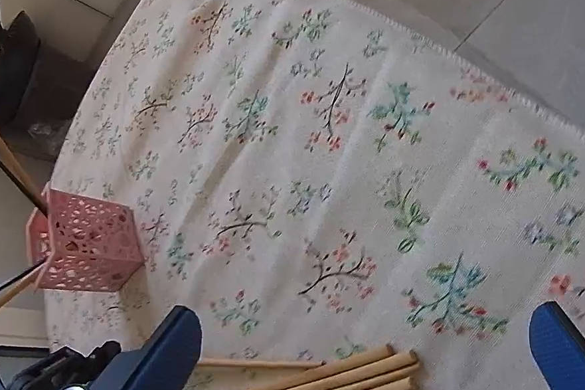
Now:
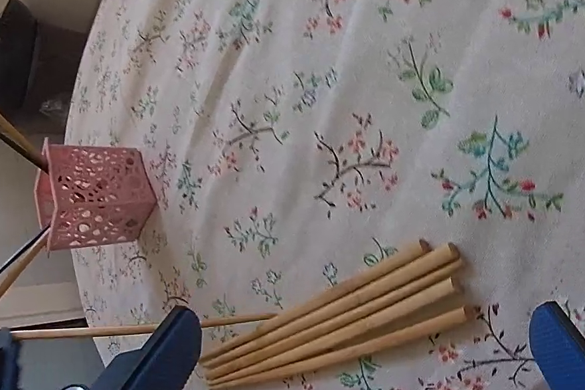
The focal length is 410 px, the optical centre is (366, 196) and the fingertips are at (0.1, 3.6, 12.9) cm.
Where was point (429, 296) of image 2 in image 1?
out of view
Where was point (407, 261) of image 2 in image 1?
[373, 360]
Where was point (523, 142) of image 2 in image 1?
[481, 276]
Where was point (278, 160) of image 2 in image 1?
[268, 254]
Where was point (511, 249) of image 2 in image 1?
[460, 360]
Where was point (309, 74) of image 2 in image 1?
[305, 184]
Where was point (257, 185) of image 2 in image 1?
[246, 272]
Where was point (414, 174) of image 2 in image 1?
[387, 289]
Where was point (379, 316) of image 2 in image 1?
out of view
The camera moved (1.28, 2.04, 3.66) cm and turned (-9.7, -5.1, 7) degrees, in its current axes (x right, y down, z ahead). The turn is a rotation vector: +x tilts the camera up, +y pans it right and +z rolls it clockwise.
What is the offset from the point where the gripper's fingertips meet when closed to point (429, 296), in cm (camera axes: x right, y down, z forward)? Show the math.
In image 1: out of view, so can't triangulate
Depth by eye ≈ 17.5 cm
Right of the camera ≈ 2.8 cm
Down from the camera ≈ 4.4 cm
From the fingertips = (right, down, depth) - fingertips = (2.8, 4.4, 17.5) - (0.1, 3.6, 12.9) = (2.7, 0.8, 4.6) cm
Between the fingers? no
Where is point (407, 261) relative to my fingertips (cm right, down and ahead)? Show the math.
In image 1: (373, 360)
Lens distortion: too large to triangulate
Depth by eye ≈ 18.7 cm
Right of the camera = (x - centre x) × depth / focal length = (407 - 366) × 18.7 / 410 = 1.9 cm
Down from the camera = (y - centre y) × depth / focal length = (261 - 196) × 18.7 / 410 = 3.0 cm
From the fingertips = (right, down, depth) - fingertips = (1.9, 3.0, 18.7) - (0.1, 3.6, 12.9) = (1.8, -0.6, 5.8) cm
Between the fingers? no
